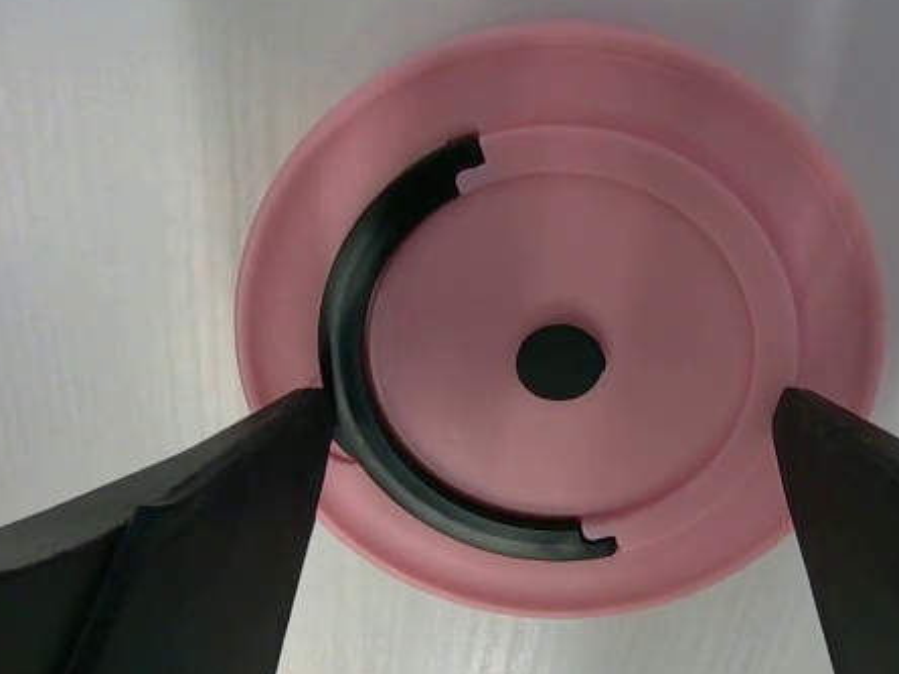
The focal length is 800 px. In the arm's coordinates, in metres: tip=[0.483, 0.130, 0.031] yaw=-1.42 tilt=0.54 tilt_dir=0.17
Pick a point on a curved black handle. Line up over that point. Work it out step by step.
Curved black handle: pixel (422, 191)
Spot straight below the gripper: (550, 395)
Gap right in the picture ~ -0.022 m
Gap up in the picture ~ 0.040 m
Picture right, in the arm's axes = (cos(yaw), sin(yaw)) = (cos(-1.42), sin(-1.42)) = (0.150, -0.989)
Picture up, in the arm's axes = (-sin(yaw), cos(yaw)) = (0.989, 0.150)
Move = gap right * picture right + gap up * picture up = -0.022 * (0.150, -0.989) + 0.040 * (0.989, 0.150) = (0.036, 0.028) m
Goal = tip + move = (0.483, 0.130) + (0.036, 0.028) = (0.519, 0.158) m
Length of the move = sqrt(0.036**2 + 0.028**2) = 0.046 m
Already lined up (within 0.02 m)? 0.046 >= 0.02, so no
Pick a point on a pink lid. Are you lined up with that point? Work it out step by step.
Pink lid: pixel (652, 213)
Spot straight below the gripper: (550, 395)
Gap right in the picture ~ 0.019 m
Gap up in the picture ~ 0.034 m
Picture right, in the arm's axes = (cos(yaw), sin(yaw)) = (cos(-1.42), sin(-1.42)) = (0.150, -0.989)
Picture up, in the arm's axes = (-sin(yaw), cos(yaw)) = (0.989, 0.150)
Move = gap right * picture right + gap up * picture up = 0.019 * (0.150, -0.989) + 0.034 * (0.989, 0.150) = (0.036, -0.014) m
Goal = tip + move = (0.483, 0.130) + (0.036, -0.014) = (0.519, 0.116) m
Length of the move = sqrt(0.036**2 + (-0.014)**2) = 0.039 m
Lined up (within 0.02 m)? 0.039 >= 0.02, so no
